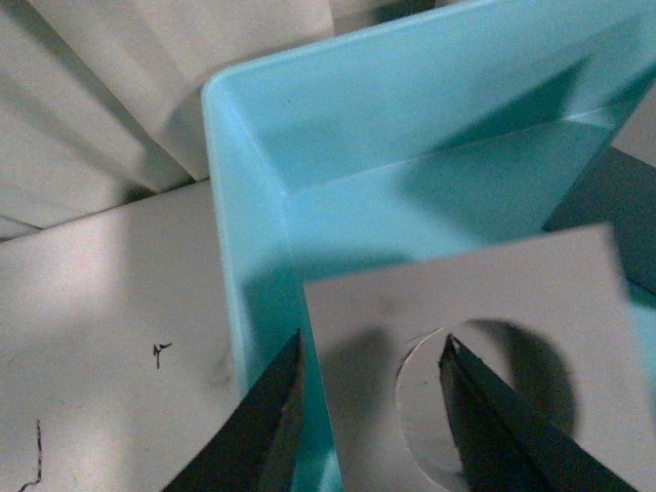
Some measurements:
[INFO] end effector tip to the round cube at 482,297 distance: 5.3 cm
